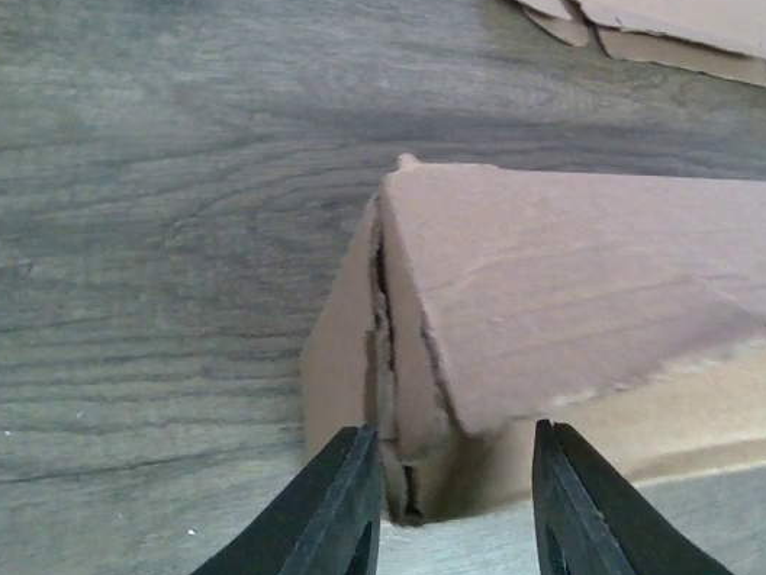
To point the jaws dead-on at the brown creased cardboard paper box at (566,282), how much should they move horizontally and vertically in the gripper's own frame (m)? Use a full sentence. To center the brown creased cardboard paper box at (566,282) on the tool axis, the gripper moves 0.023 m to the right and 0.016 m up.
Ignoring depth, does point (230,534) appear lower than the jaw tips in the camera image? Yes.
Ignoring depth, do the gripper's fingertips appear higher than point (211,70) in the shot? No.
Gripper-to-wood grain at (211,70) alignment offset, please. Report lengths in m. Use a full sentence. To face the wood grain at (211,70) head-on, the hand should translate 0.132 m to the left and 0.032 m up.
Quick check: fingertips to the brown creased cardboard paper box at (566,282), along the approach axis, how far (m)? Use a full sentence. Moving straight along its axis, the tool tip reaches the level of the brown creased cardboard paper box at (566,282) after 0.032 m.
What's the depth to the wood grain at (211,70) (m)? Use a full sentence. The camera's distance to the wood grain at (211,70) comes out to 0.304 m.
